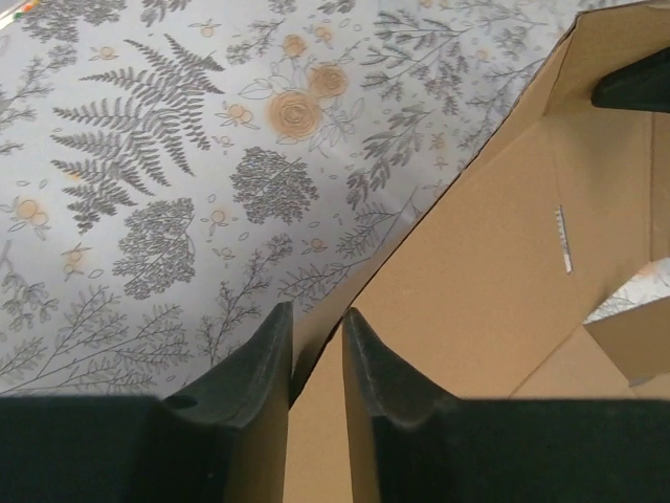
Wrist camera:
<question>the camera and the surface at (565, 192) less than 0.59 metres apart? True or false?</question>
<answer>True</answer>
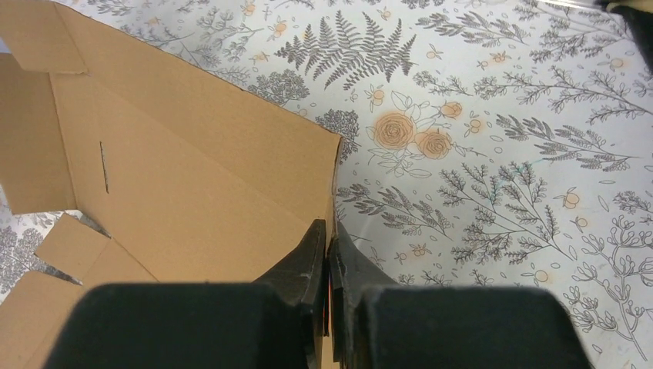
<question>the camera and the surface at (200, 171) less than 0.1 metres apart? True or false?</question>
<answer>False</answer>
